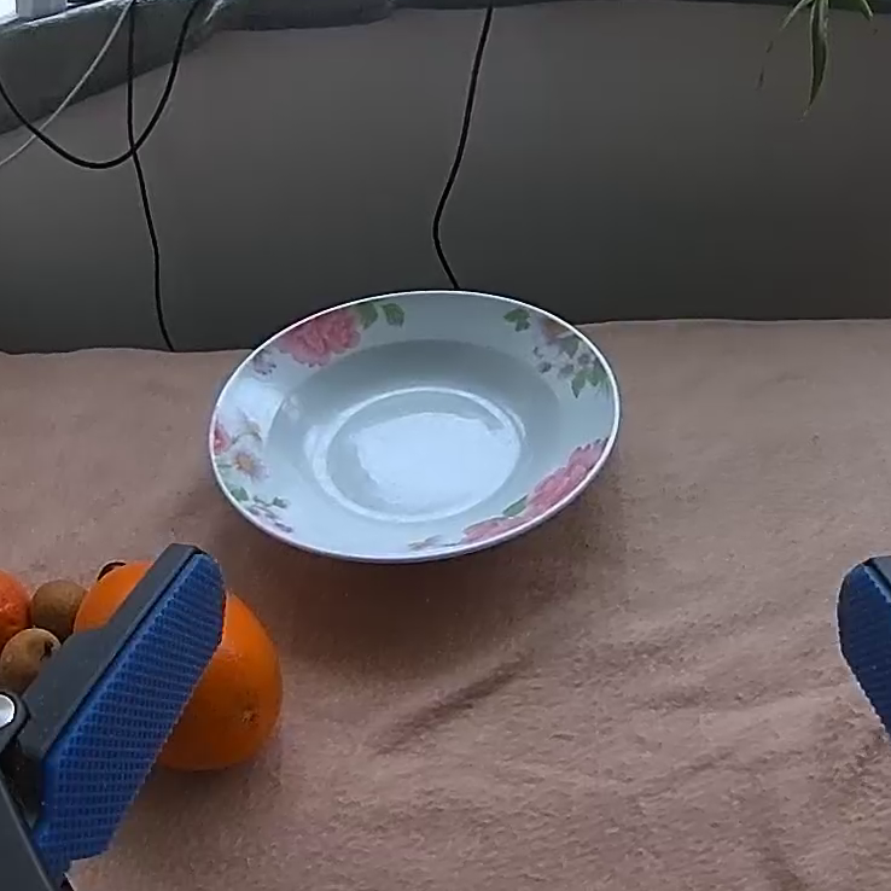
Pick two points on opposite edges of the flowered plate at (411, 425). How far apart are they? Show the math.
Actual span: about 17.5 cm
Opposite edges: (210, 435), (619, 417)
Span in the image = sqrt((619 - 210)^2 + (435 - 417)^2) = 409 px
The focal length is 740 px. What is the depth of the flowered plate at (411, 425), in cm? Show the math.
Depth = focal length * actual span / span in the image = 740 * 17.5 / 409 = 31.7 cm
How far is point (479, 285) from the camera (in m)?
0.550
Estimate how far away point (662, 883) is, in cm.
17.2
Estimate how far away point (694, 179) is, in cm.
52.1
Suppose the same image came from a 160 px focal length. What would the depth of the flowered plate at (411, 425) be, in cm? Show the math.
Depth = focal length * actual span / span in the image = 160 * 17.5 / 409 = 6.8 cm
